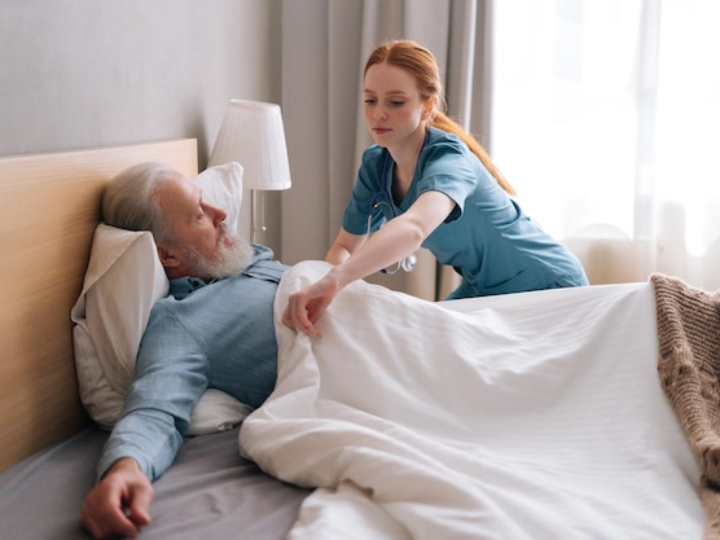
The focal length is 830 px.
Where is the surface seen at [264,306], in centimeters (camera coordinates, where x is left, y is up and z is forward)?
(19, -7, 163)

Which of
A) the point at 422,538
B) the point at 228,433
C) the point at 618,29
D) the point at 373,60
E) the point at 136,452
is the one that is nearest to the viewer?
the point at 422,538

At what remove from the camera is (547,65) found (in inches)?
114

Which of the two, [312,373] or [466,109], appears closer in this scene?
[312,373]

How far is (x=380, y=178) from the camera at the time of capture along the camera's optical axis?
2.13 meters

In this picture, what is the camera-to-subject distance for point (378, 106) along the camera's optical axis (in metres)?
1.93

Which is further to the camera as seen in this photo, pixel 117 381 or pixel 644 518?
pixel 117 381

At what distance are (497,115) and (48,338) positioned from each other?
195cm

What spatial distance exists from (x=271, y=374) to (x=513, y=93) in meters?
1.78

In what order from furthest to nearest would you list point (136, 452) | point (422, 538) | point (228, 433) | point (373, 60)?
point (373, 60) > point (228, 433) > point (136, 452) > point (422, 538)

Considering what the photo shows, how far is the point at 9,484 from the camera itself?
1.27 m

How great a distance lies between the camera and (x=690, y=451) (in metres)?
1.24

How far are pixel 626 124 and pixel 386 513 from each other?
2.13 m

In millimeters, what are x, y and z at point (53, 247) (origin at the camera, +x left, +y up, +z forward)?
(549, 39, 1476)

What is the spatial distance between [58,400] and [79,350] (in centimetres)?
10

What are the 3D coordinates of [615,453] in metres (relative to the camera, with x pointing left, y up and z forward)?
(-0.39, -0.28, 1.27)

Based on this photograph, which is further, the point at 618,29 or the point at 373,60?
the point at 618,29

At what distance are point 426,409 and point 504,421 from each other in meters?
0.13

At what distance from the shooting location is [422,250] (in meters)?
2.97

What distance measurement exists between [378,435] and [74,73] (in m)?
0.98

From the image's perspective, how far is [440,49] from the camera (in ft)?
9.50

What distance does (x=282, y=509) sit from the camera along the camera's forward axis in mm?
1179

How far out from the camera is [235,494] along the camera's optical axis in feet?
4.02
